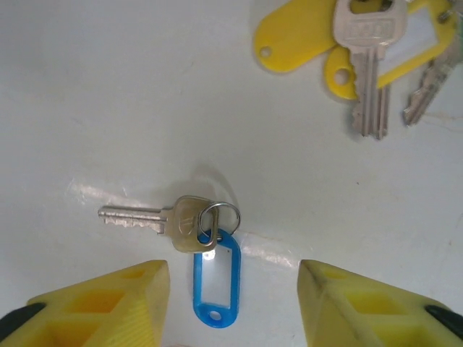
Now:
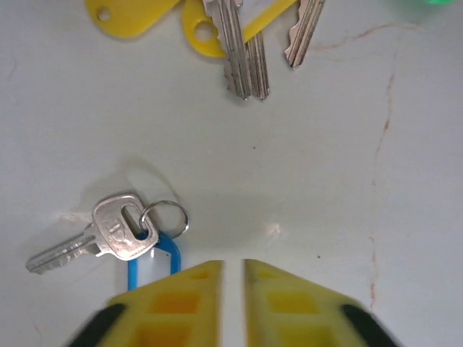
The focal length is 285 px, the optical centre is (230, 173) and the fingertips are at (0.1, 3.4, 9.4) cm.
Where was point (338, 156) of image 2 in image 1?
[426, 210]
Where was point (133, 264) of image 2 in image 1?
[198, 257]
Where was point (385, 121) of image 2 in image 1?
out of view
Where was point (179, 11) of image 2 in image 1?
[325, 58]
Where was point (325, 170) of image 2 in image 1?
[411, 219]
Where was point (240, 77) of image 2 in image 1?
[365, 118]
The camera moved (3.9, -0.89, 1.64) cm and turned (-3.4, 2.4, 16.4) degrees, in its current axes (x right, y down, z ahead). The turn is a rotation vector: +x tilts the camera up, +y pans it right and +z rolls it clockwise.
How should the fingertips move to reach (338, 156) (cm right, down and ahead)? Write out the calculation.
Same point in image 1: (426, 210)
Lens distortion: small
With the camera's turn undone = (426, 210) rotated by (3.4, -2.4, -16.4) degrees = (409, 139)
Shift in x = 409 - 338 = 71 px
Pixels from centre = 409 - 230 = 179 px
Depth = (focal length × move right - pixels from centre × move ahead) / shift = (285 × 3.9 - 179 × 1.64) / 71 = (1111.5 - 293.56) / 71 = 817.94 / 71 = 11.5 cm
Right of the camera = (x - centre x) × depth / focal length = (338 - 230) × 11.5 / 285 = 4.4 cm
Down from the camera = (y - centre y) × depth / focal length = (156 - 173) × 11.5 / 285 = -0.7 cm
From the fingertips = (right, down, depth) - fingertips = (4.4, -0.7, 11.5) - (0.1, 3.4, 9.4) = (4.3, -4.1, 2.1) cm
Between the fingers? no
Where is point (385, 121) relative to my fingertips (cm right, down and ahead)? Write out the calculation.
Same point in image 1: out of view, so can't triangulate
Depth ≈ 10.8 cm
Right of the camera = (x - centre x) × depth / focal length = (385 - 230) × 10.8 / 285 = 5.9 cm
Down from the camera = (y - centre y) × depth / focal length = (121 - 173) × 10.8 / 285 = -2.0 cm
From the fingertips = (right, down, depth) - fingertips = (5.9, -2.0, 10.8) - (0.1, 3.4, 9.4) = (5.8, -5.4, 1.4) cm
Between the fingers? no
